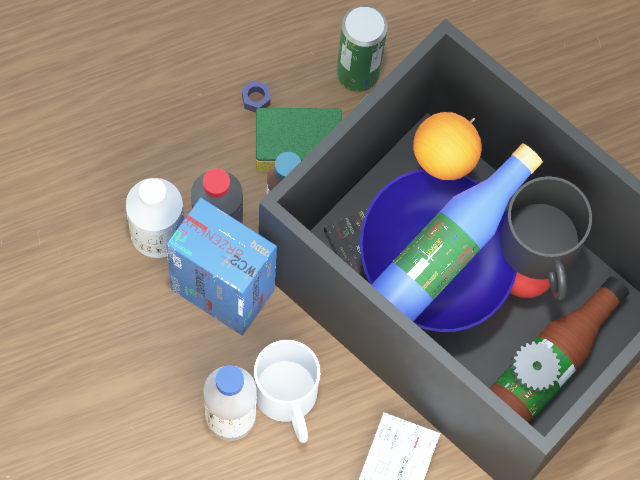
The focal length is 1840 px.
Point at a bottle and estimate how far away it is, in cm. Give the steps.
Location: (230, 402)
Edges: (204, 403), (255, 403)
Size in pixels = 255 - 204 = 51 px
True size ≈ 5.5 cm
Depth = focal length * true size / size in pixels = 1840 * 5.5 / 51 = 198.4 cm
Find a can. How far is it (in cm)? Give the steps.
Location: (361, 48)
Edges: (339, 45), (383, 51)
Size in pixels = sqrt((383 - 339)^2 + (51 - 45)^2) = 44 px
True size ≈ 5.1 cm
Depth = focal length * true size / size in pixels = 1840 * 5.1 / 44 = 213.3 cm
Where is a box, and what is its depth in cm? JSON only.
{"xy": [221, 266], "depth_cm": 199.2}
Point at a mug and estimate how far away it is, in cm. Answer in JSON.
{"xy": [546, 230], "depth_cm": 206.9}
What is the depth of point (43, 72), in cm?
223.4
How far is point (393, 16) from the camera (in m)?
2.279
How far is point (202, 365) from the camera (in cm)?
211.9
